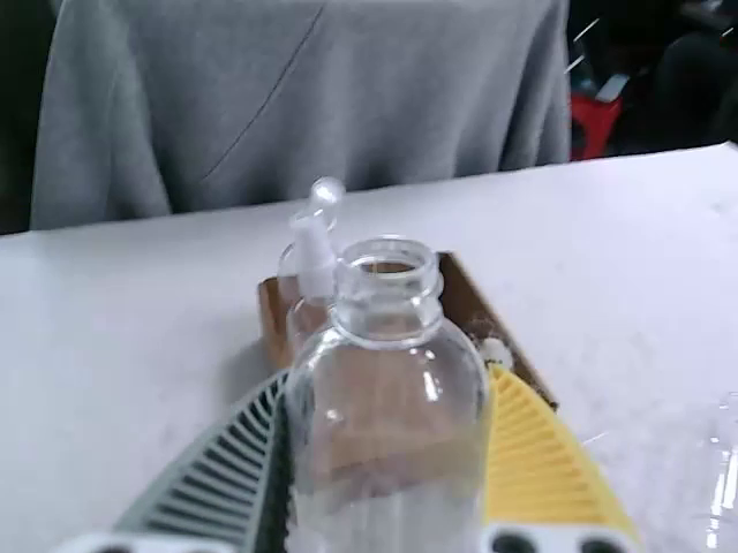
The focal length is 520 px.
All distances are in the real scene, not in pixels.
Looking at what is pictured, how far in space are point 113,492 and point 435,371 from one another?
0.919 ft

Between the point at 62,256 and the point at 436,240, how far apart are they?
0.35m

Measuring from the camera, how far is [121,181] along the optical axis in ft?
1.59

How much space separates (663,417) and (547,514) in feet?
1.15

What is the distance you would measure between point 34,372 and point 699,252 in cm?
60.4

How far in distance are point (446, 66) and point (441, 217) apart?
0.490 feet

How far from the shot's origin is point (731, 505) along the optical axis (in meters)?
0.32

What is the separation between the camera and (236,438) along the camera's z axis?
0.10 m

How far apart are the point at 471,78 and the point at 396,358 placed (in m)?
0.49

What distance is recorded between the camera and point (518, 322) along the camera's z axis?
0.44 meters

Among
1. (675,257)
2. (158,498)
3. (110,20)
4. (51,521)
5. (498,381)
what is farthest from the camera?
(675,257)

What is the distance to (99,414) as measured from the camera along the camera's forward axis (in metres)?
0.34

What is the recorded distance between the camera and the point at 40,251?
1.539 ft

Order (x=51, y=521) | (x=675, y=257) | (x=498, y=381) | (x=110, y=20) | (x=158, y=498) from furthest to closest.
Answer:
1. (x=675, y=257)
2. (x=110, y=20)
3. (x=51, y=521)
4. (x=498, y=381)
5. (x=158, y=498)

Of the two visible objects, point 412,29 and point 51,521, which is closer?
point 51,521

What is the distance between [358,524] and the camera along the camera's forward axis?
0.345ft

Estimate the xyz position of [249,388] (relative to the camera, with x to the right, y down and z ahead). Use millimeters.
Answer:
(-85, 78, 368)

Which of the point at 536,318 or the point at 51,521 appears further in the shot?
the point at 536,318

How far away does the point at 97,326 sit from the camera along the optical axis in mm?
405

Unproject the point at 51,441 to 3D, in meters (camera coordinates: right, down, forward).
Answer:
(-0.200, 0.103, 0.327)

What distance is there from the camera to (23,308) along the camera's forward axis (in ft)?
1.36

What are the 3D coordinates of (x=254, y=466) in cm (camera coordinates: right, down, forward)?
(-2.0, 3.3, 9.0)

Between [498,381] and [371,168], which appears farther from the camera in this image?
[371,168]
